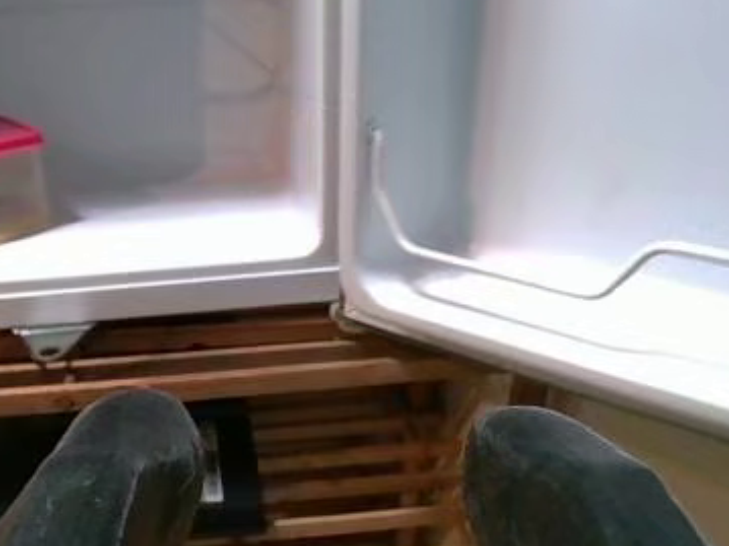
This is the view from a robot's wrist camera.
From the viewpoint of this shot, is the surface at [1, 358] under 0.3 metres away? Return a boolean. False
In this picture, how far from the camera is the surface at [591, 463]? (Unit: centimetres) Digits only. 8.1
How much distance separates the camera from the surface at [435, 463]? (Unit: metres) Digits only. 0.740
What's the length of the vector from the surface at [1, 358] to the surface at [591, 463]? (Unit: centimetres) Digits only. 49.1
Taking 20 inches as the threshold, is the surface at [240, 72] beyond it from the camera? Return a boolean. True
